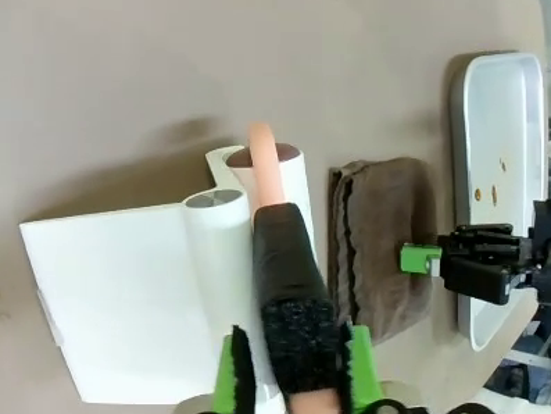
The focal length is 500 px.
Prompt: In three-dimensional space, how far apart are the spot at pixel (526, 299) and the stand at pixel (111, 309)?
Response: Roughly 80.1 centimetres

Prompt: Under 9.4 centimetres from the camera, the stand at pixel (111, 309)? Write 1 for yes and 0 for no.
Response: 0

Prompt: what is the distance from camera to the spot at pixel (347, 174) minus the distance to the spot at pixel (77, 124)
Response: Roughly 14.4 centimetres

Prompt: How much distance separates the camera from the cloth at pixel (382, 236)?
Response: Roughly 41.4 centimetres

